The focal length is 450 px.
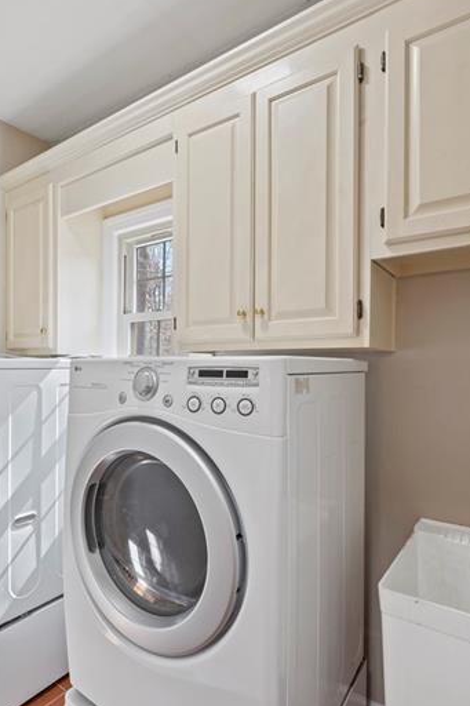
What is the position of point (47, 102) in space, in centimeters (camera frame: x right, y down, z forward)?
(-102, -135, 234)

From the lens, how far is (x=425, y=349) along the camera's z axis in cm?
160

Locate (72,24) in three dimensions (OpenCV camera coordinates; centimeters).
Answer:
(-67, -135, 180)

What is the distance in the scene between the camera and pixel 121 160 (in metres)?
2.03

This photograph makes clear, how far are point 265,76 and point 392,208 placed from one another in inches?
26.6

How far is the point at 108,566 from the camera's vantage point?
3.86ft

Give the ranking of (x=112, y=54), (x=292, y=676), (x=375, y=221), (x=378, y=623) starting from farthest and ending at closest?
(x=112, y=54)
(x=378, y=623)
(x=375, y=221)
(x=292, y=676)

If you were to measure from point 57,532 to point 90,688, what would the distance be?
0.70 meters

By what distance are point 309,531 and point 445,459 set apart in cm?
73

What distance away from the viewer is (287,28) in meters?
1.49

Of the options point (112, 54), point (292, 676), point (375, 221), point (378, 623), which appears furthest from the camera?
point (112, 54)

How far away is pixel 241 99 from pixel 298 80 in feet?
0.71

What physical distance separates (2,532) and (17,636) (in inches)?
16.0

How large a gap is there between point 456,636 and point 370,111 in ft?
4.42

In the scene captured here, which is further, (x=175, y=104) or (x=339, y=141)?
(x=175, y=104)

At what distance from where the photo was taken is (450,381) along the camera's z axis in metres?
1.56

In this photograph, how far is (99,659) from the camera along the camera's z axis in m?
1.14

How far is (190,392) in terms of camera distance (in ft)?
3.30

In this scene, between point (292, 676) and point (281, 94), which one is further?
point (281, 94)

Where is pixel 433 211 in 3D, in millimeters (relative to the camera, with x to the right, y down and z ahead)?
(521, -376, 1258)

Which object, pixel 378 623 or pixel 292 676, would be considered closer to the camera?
pixel 292 676

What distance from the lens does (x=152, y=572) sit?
1.14 meters

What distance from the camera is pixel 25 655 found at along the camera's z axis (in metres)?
1.62
